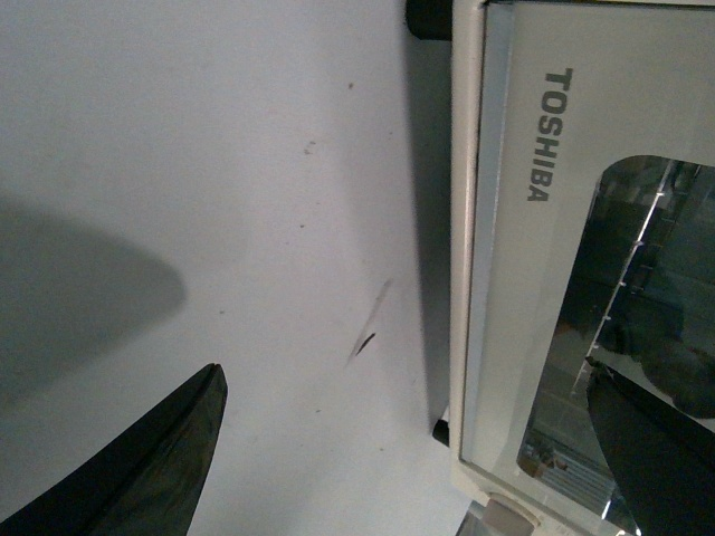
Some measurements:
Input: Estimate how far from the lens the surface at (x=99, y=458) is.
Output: 7.0 cm or so.
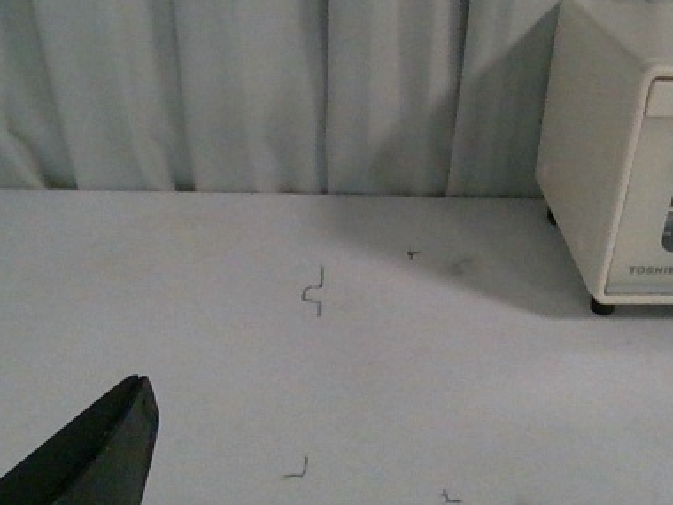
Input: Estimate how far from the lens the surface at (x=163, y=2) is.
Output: 57.9 cm or so.
